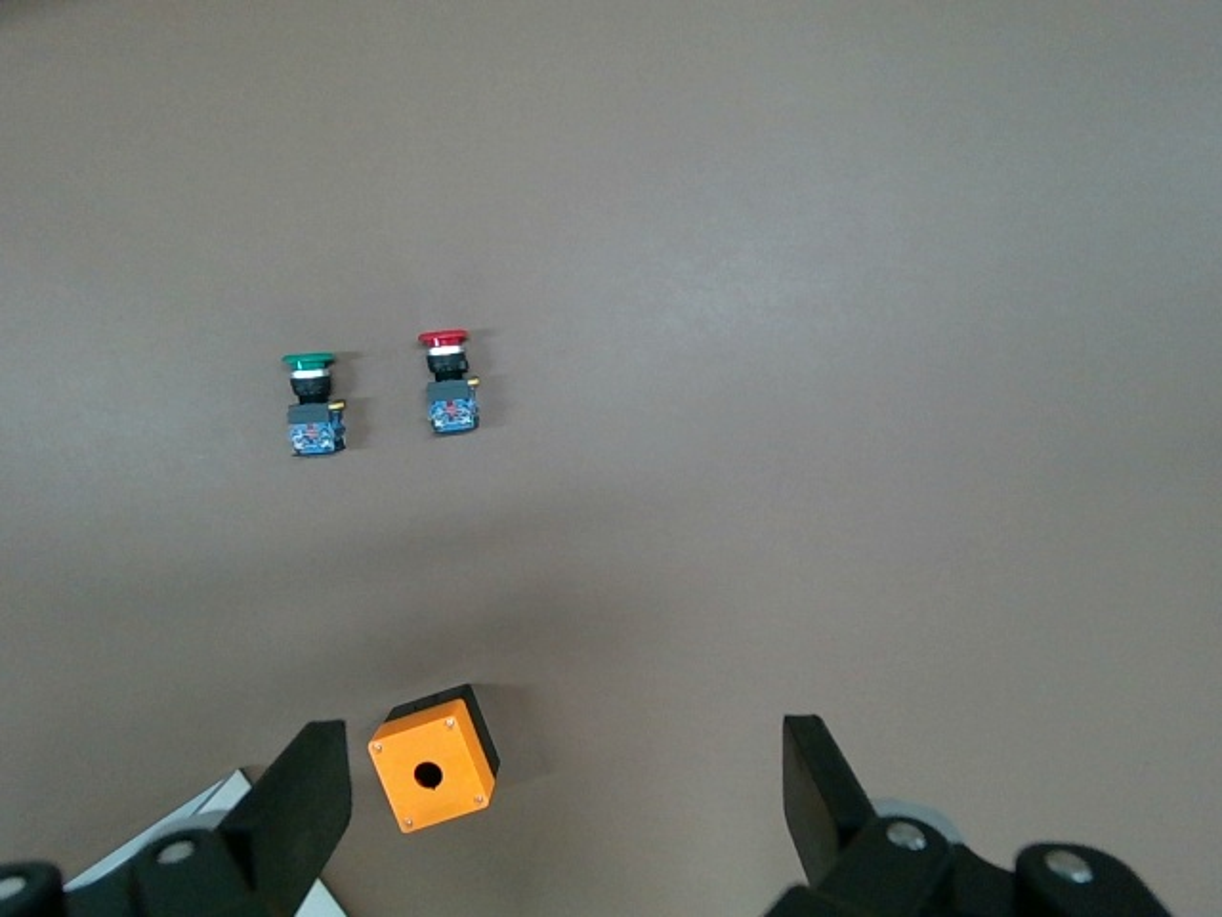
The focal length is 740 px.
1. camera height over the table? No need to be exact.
Approx. 595 millimeters
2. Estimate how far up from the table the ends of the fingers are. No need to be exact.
Approx. 439 millimeters
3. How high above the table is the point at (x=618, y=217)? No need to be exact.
Approx. 0 millimeters
